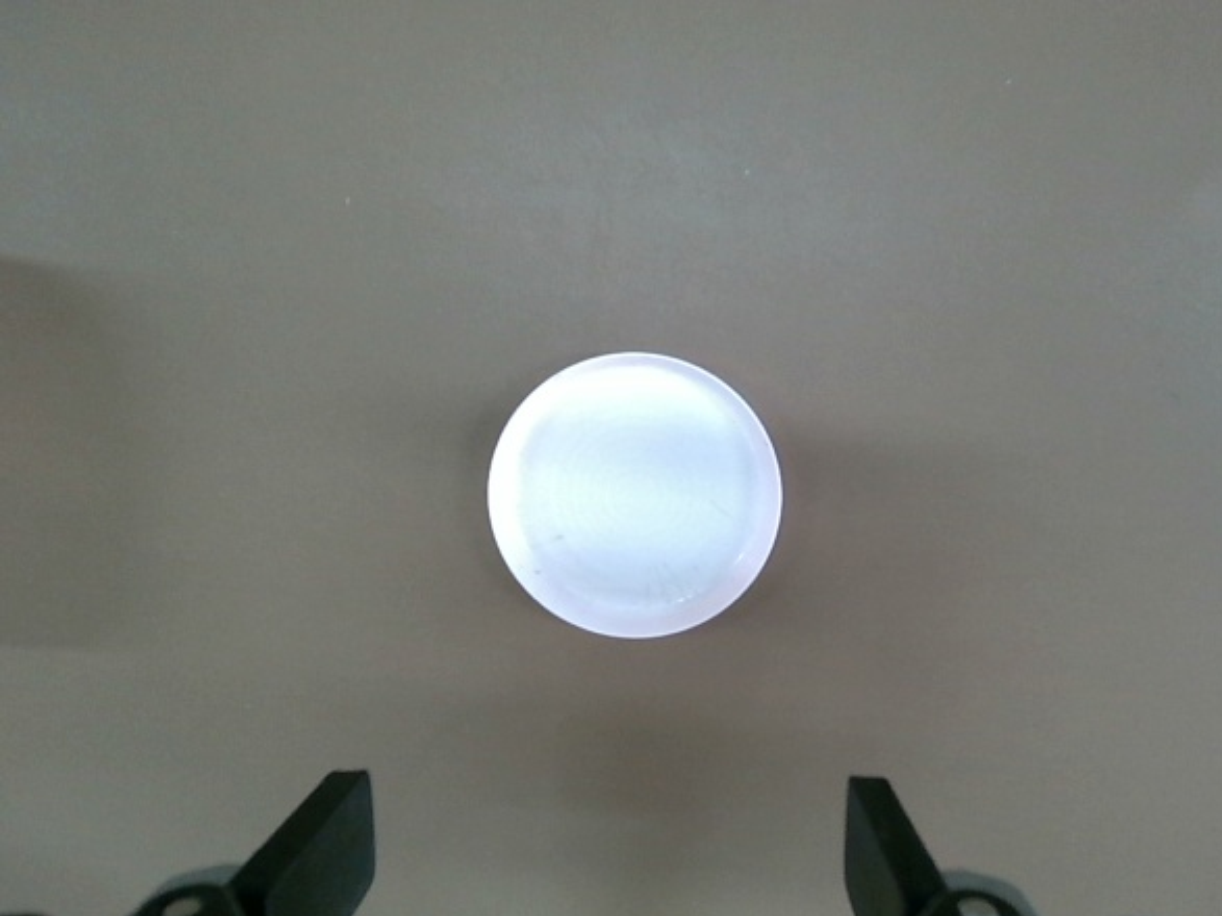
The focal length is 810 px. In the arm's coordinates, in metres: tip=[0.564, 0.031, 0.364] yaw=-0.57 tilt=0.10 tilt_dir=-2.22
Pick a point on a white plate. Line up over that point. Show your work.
White plate: pixel (635, 479)
Spot straight below the gripper: (652, 476)
Error right in the image: about -0.011 m
Error up in the image: about -0.002 m
Image right, in the arm's axes = (cos(yaw), sin(yaw)) = (cos(-0.57), sin(-0.57)) = (0.842, -0.540)
Image up, in the arm's axes = (-sin(yaw), cos(yaw)) = (0.540, 0.842)
Move = error right * image right + error up * image up = -0.011 * (0.842, -0.540) + (-0.002) * (0.540, 0.842) = (-0.010, 0.004) m
Goal = tip + move = (0.564, 0.031) + (-0.010, 0.004) = (0.554, 0.035) m
Distance to move = sqrt((-0.010)^2 + 0.004^2) = 0.011 m
Lined up already (within 0.02 m)? 0.011 < 0.02, so yes
